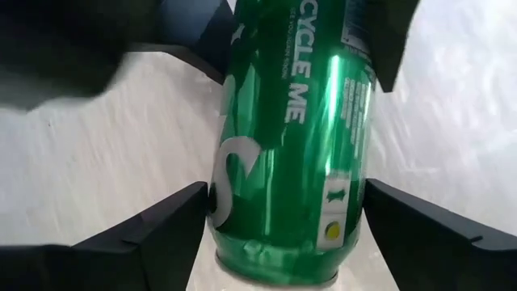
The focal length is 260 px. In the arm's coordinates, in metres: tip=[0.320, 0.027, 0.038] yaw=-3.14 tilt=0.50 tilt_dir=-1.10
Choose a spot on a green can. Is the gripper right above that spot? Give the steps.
Green can: at (286, 189)
Going straight down, the gripper lands at: (287, 190)
Gap right in the image ~ 0.004 m
Gap up in the image ~ 0.003 m
Image right, in the arm's axes = (cos(yaw), sin(yaw)) = (cos(-3.14), sin(-3.14)) = (-1.000, -0.002)
Image up, in the arm's axes = (-sin(yaw), cos(yaw)) = (0.002, -1.000)
Move = gap right * image right + gap up * image up = 0.004 * (-1.000, -0.002) + 0.003 * (0.002, -1.000) = (-0.004, -0.003) m
New position = tip + move = (0.320, 0.027) + (-0.004, -0.003) = (0.316, 0.024) m
Length of the move = sqrt((-0.004)**2 + (-0.003)**2) = 0.005 m
Lined up (within 0.02 m)? 0.005 < 0.02, so yes
